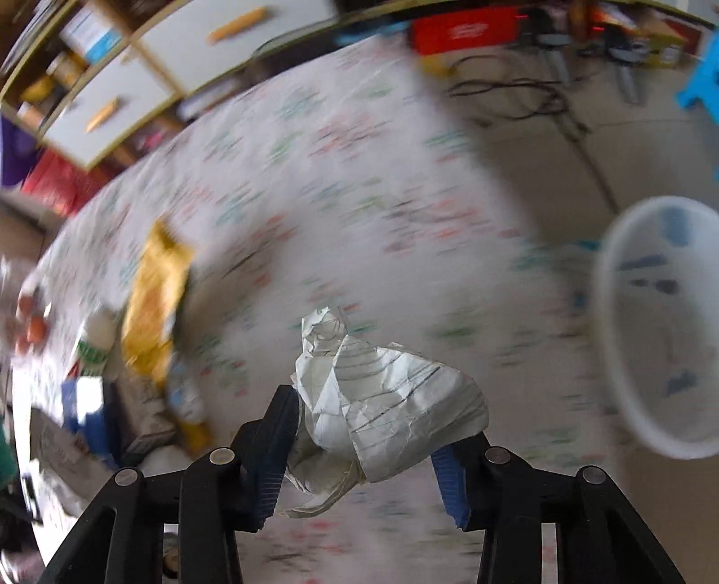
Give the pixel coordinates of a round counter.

Not in the image.

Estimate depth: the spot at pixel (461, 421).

Approximately 7.9 cm.

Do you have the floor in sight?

Yes.

